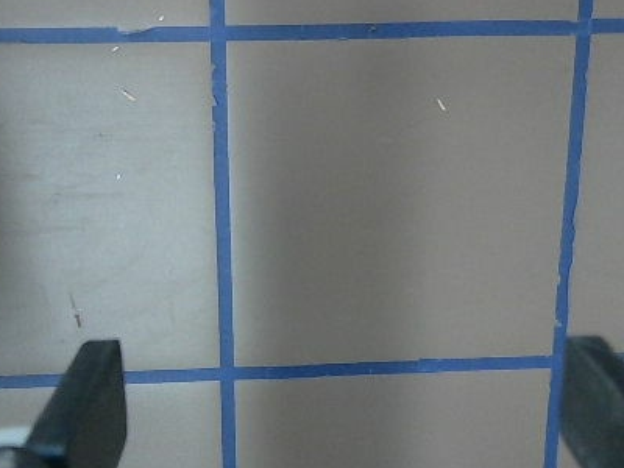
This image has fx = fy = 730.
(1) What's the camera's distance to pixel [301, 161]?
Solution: I'd estimate 0.480 m.
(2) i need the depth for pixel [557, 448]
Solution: I'd say 0.558 m.
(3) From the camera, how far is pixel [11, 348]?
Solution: 0.503 m, roughly.
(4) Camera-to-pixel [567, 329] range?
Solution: 0.530 m, roughly.
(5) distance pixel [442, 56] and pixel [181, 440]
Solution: roughly 0.323 m
